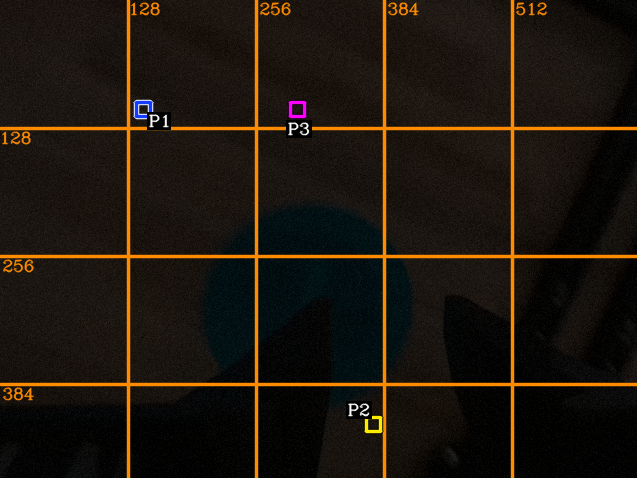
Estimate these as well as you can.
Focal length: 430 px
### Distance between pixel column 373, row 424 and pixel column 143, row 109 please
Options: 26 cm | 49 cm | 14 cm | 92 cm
26 cm

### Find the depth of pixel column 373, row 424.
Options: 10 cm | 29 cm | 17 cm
29 cm

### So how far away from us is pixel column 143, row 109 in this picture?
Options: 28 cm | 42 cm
28 cm

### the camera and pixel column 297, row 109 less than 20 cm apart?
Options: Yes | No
No

